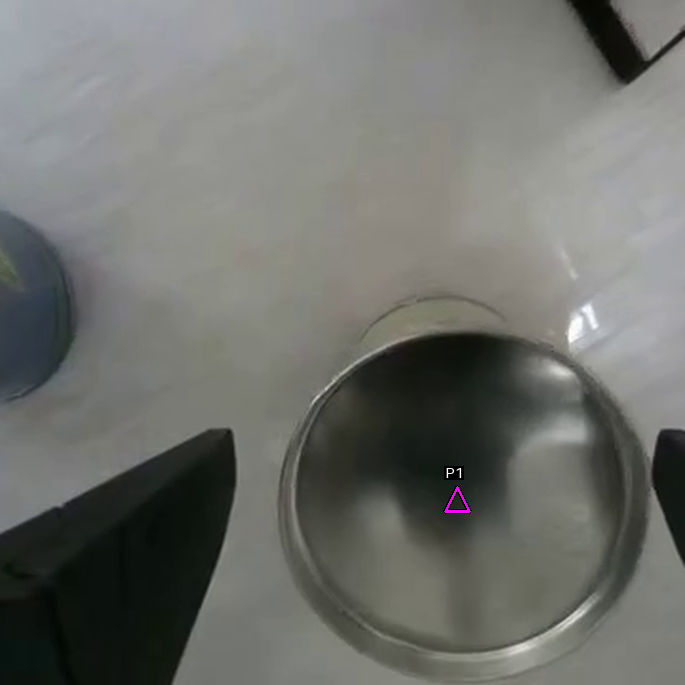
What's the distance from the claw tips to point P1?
0.8 centimeters
